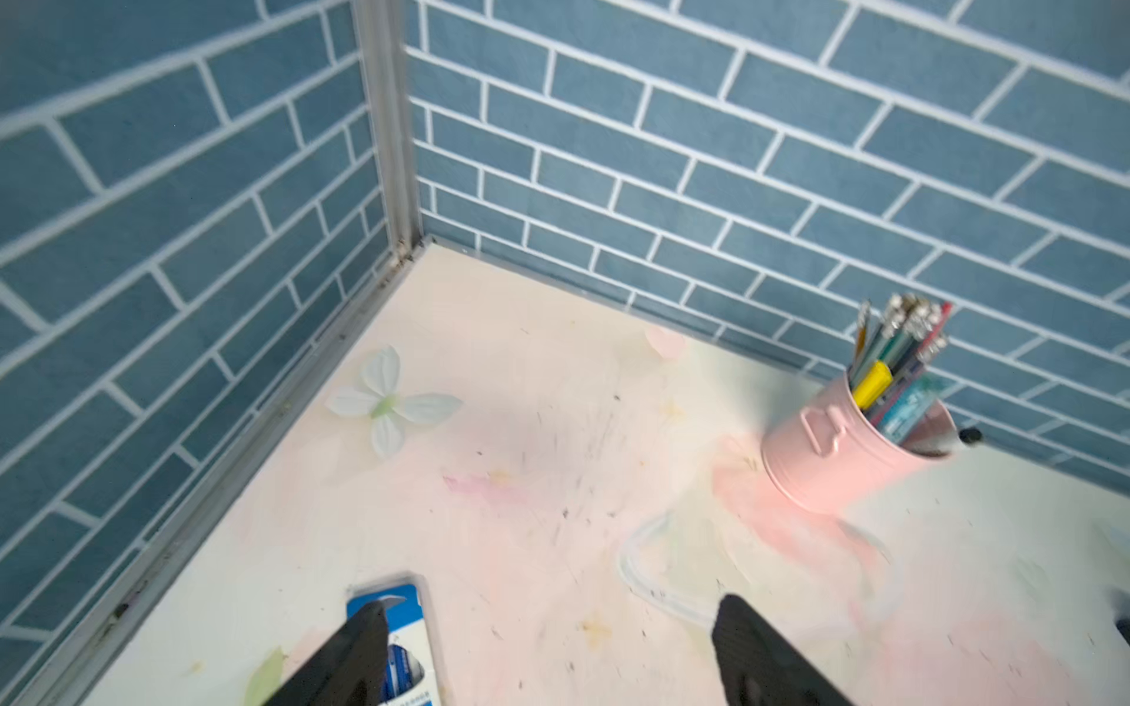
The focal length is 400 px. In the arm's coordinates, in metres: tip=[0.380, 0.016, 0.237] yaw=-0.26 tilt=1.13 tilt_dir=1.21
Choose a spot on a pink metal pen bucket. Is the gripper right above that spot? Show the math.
Pink metal pen bucket: pixel (830, 459)
Spot straight below the gripper: (481, 667)
Offset right in the image ≈ 0.280 m
Offset up in the image ≈ 0.138 m
Image right, in the arm's axes = (cos(yaw), sin(yaw)) = (cos(-0.26), sin(-0.26)) = (0.966, -0.257)
Image up, in the arm's axes = (-sin(yaw), cos(yaw)) = (0.257, 0.966)
Move = offset right × image right + offset up × image up = 0.280 × (0.966, -0.257) + 0.138 × (0.257, 0.966) = (0.306, 0.061) m
Target = tip + move = (0.380, 0.016) + (0.306, 0.061) = (0.686, 0.077) m
Distance to move = √(0.306² + 0.061²) = 0.312 m
Lined up (within 0.02 m)? 0.312 ≥ 0.02, so no
